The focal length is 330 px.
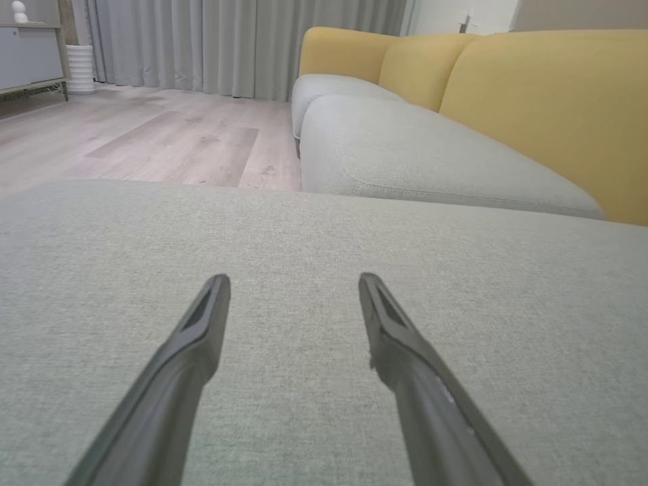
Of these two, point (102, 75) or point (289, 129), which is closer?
point (289, 129)

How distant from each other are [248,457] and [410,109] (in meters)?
1.28

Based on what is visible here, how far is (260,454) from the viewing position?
5.43 inches

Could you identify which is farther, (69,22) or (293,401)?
(69,22)

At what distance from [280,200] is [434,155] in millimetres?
456

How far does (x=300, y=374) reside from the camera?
0.17 metres

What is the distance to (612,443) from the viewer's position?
0.17m

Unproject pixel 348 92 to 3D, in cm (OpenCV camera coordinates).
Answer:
(11.4, -71.6, 161.0)

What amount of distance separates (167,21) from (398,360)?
3.96 metres

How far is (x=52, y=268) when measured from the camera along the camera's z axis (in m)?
0.22

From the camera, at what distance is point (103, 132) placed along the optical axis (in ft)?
5.74

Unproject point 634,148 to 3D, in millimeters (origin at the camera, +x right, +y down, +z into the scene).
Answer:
(630, -191, 707)

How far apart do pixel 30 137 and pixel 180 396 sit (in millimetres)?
2162

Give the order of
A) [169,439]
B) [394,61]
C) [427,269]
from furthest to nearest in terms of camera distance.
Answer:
[394,61] → [427,269] → [169,439]

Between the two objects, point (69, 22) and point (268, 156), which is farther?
point (69, 22)

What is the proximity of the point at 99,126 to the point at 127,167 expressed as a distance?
0.77 meters

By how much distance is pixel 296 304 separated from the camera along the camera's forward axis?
219 mm

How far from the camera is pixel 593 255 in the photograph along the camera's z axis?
13.77 inches

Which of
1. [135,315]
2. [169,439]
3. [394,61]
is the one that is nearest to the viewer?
[169,439]

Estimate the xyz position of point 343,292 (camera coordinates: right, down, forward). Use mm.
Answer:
(14, 35, 235)

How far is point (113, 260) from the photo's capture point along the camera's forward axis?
0.762ft

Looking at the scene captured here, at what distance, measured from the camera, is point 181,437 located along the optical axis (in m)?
0.06

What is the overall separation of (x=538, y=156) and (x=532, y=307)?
0.87m
